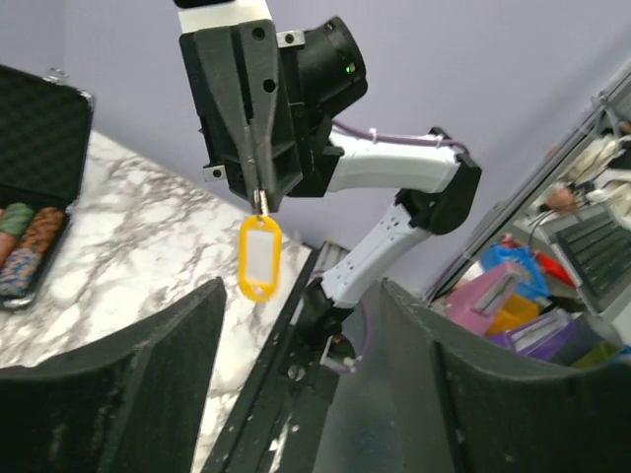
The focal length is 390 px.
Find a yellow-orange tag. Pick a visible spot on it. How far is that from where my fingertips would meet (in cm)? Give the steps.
Where the fingertips would meet: at (301, 290), depth ≈ 14.9 cm
Yellow-orange tag: at (259, 234), depth ≈ 19.7 cm
Ahead = object depth - fingertip depth = 19.7 - 14.9 = 4.8 cm
Right of the fingertips ≈ -2.3 cm
Down from the fingertips ≈ -2.2 cm
Total distance = sqrt(ahead^2 + right^2 + down^2) = sqrt(4.8^2 + (-2.3)^2 + (-2.2)^2) = 5.8 cm
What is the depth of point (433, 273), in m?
0.960
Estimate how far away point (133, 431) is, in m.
0.078
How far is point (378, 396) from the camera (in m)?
0.732
